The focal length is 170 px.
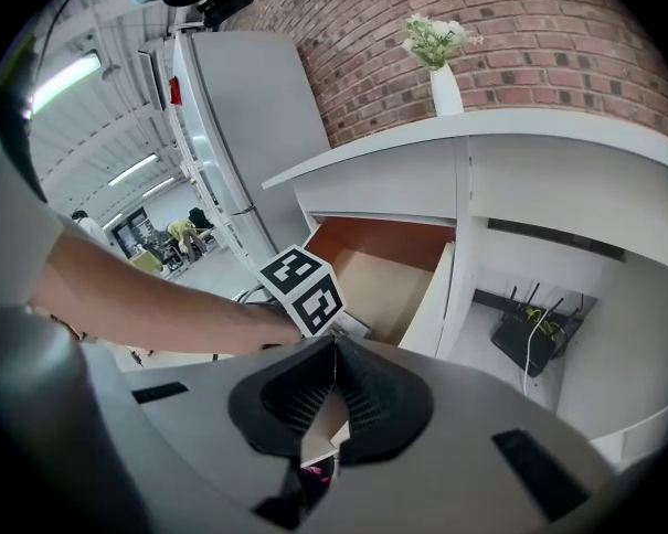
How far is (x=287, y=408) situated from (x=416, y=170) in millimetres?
209

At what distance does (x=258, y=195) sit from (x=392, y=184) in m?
0.585

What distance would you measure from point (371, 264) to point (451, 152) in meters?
0.276

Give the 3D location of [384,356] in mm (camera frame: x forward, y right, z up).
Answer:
(81, 26, -48)

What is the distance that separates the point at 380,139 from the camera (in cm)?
9.7

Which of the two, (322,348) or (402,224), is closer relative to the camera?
(322,348)

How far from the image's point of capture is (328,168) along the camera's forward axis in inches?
8.91

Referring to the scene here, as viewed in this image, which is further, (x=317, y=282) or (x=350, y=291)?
(x=350, y=291)

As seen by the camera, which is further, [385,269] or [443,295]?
[385,269]

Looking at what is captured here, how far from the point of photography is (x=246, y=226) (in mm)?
642

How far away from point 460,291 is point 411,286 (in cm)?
9.2

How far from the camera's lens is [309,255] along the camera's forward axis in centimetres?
19.9

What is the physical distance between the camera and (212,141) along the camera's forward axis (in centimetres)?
42.1

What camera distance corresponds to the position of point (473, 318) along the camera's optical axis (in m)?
0.655

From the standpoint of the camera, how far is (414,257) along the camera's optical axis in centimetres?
27.2

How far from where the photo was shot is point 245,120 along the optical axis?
46.5 cm

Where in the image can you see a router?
[536, 338]

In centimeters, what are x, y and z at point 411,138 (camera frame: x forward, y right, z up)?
(8.1, 4.7, 7.8)
